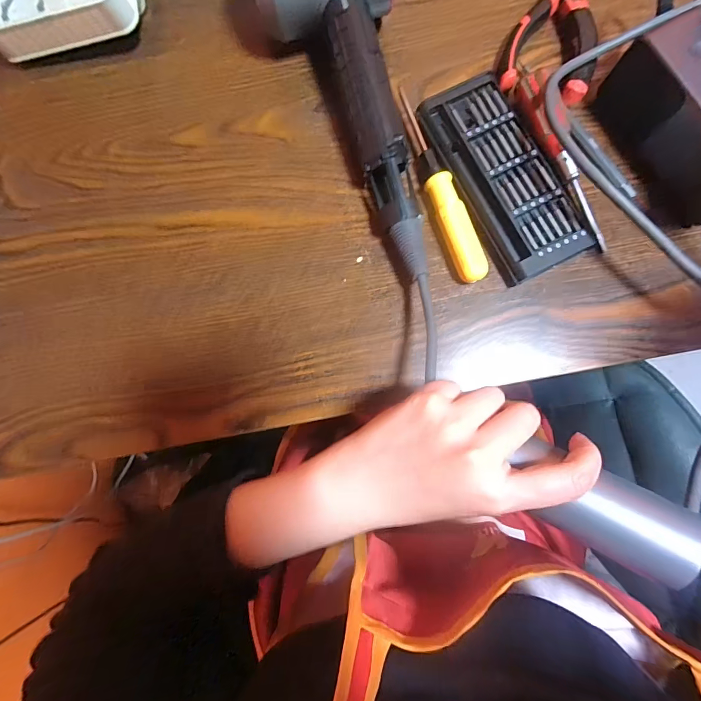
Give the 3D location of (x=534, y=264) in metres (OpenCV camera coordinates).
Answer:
(0.131, -0.061, 0.265)

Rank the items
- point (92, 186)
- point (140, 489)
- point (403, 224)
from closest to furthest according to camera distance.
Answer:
point (403, 224)
point (92, 186)
point (140, 489)

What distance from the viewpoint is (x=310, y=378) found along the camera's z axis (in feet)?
0.899

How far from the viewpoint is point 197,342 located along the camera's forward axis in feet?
0.915

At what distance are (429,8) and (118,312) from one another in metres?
0.351

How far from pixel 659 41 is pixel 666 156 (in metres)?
0.071

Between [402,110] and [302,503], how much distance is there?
28.8 centimetres

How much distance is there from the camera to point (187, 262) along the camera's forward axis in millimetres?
287

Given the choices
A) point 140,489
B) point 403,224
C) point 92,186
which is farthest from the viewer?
point 140,489

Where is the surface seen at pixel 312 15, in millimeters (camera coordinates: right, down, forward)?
(-27, -236, 263)

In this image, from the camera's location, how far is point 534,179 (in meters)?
0.275

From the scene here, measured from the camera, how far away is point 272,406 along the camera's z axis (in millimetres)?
271

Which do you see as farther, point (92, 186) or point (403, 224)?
point (92, 186)

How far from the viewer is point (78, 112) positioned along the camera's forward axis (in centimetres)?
29.9

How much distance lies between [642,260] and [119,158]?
0.405 m

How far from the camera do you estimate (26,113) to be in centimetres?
29.8

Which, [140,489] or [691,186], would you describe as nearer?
[691,186]

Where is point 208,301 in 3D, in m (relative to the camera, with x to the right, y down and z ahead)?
(-0.107, -0.037, 0.282)

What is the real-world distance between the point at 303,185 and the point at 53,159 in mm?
196

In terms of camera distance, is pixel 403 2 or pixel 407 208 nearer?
pixel 407 208

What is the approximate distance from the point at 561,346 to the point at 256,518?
0.237 meters

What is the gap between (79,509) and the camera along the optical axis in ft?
1.740

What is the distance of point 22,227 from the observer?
11.34 inches
